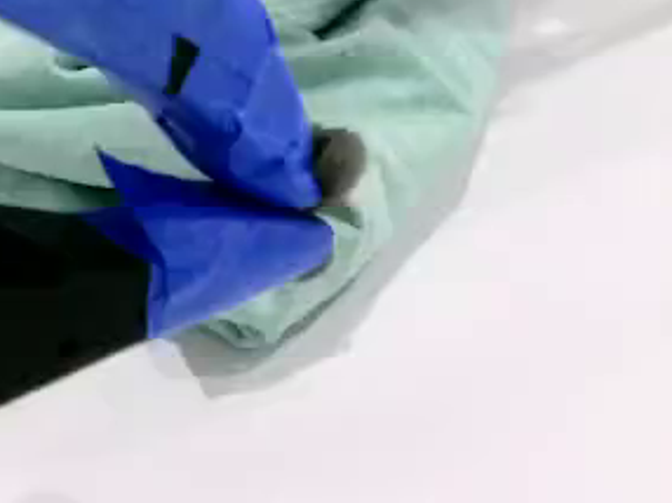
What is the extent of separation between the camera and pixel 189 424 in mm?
164

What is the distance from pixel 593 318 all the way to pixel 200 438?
0.071 metres

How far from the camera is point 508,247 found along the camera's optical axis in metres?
0.196

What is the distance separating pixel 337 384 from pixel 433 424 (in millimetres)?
19

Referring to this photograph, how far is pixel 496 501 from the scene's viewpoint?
143mm

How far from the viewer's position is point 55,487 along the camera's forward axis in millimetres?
156

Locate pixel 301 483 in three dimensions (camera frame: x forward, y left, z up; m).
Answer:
(0.150, 0.005, -0.038)

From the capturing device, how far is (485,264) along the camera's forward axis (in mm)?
192

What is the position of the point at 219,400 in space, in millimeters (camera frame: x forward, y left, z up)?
(168, 19, -27)

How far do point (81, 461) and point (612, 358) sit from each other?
87mm

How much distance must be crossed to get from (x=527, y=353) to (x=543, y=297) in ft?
0.056

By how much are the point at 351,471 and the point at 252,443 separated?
1.7 cm

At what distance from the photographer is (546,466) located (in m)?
0.148

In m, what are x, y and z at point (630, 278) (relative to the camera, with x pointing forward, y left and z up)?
(0.184, -0.055, -0.006)

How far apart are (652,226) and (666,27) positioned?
0.348 feet

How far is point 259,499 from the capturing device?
149 mm

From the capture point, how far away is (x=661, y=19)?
282 mm

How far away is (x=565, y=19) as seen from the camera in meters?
0.288
